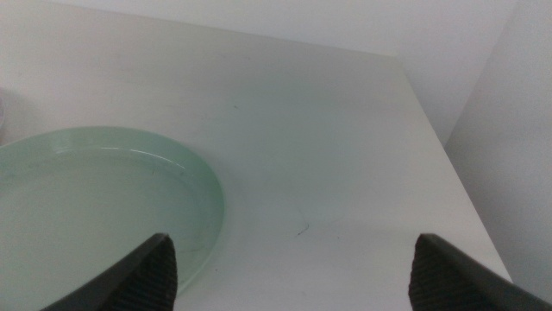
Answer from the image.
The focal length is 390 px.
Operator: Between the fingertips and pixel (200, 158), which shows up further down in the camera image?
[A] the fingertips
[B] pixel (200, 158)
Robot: [A]
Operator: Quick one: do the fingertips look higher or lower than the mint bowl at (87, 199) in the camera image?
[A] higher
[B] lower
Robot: [B]
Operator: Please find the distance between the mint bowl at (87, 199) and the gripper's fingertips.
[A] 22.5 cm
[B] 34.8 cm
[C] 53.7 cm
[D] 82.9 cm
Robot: [A]
